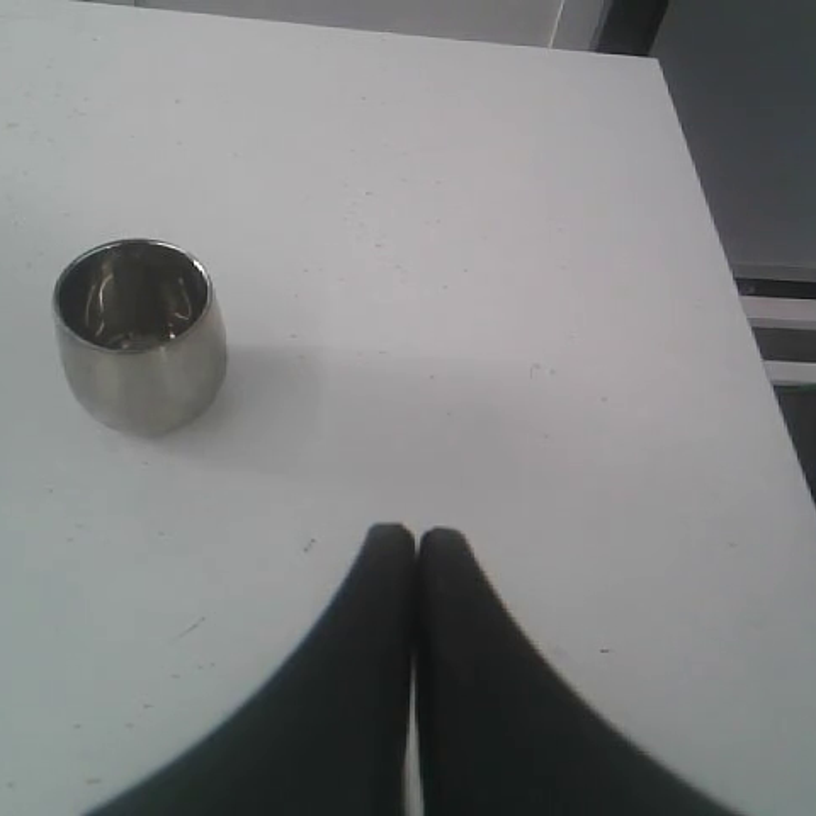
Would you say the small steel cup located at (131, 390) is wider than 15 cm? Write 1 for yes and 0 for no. 0
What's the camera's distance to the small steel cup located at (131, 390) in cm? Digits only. 37.3
